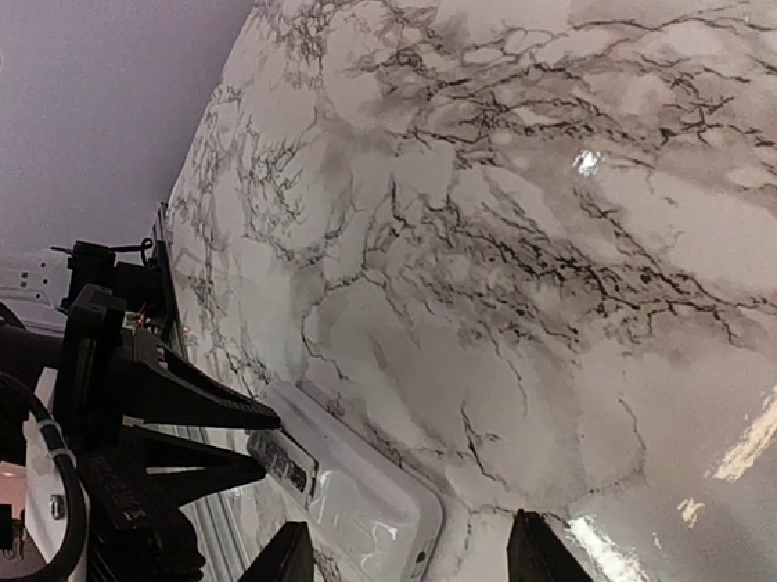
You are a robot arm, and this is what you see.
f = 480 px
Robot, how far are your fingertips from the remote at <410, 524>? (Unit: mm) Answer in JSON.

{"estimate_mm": 65}

